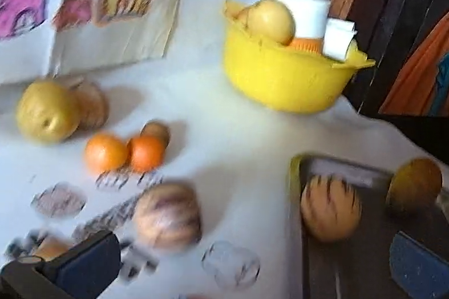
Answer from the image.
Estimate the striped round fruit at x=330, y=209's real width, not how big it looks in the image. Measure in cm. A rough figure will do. 5
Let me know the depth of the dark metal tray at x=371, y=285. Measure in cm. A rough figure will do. 31
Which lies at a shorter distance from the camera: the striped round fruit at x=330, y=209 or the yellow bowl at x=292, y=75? striped round fruit
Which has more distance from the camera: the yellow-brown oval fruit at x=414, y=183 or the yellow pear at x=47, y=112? yellow-brown oval fruit
